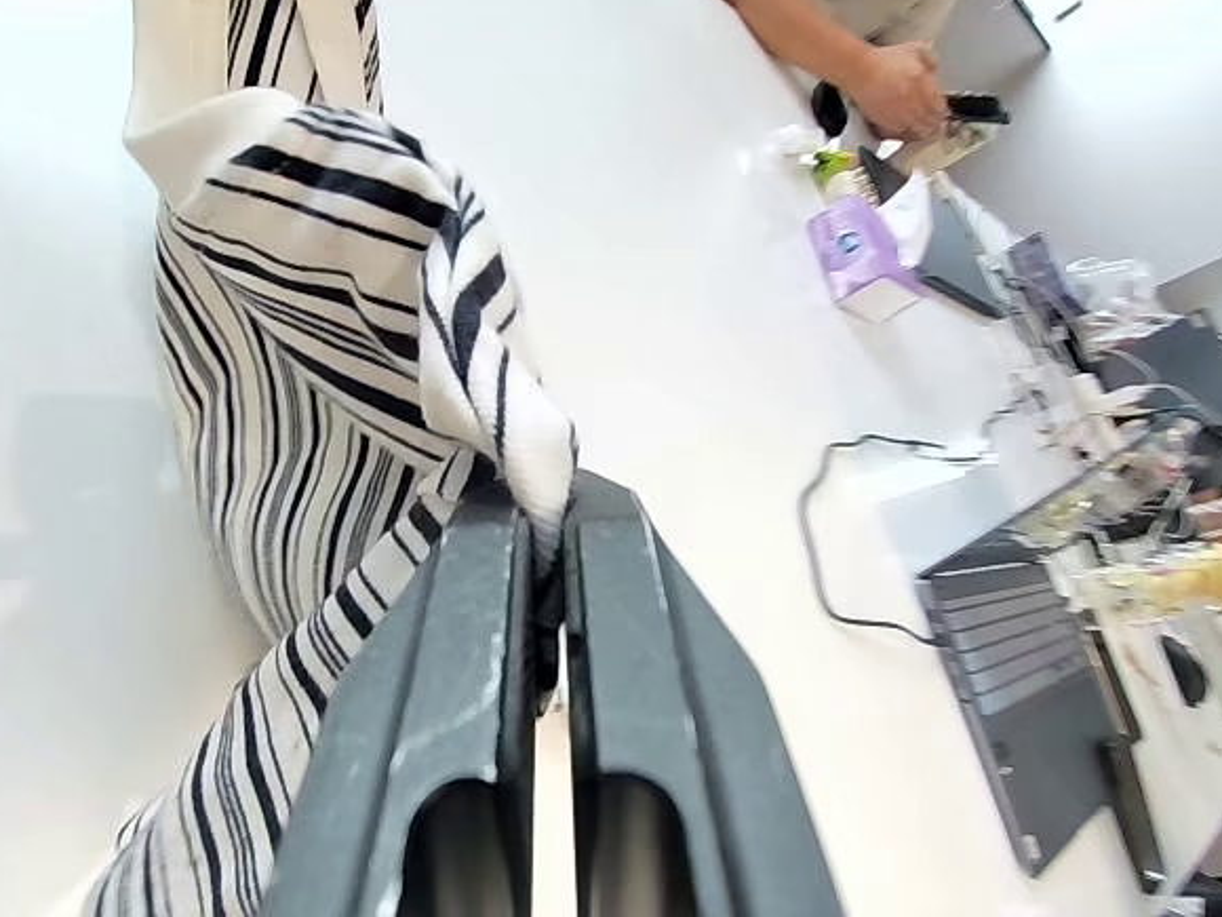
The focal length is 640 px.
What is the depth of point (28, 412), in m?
0.243
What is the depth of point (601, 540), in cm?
7.2
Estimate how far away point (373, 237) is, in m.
0.104
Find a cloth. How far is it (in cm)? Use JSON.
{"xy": [352, 380], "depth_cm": 12.3}
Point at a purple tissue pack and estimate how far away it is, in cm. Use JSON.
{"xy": [871, 285], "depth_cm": 71.8}
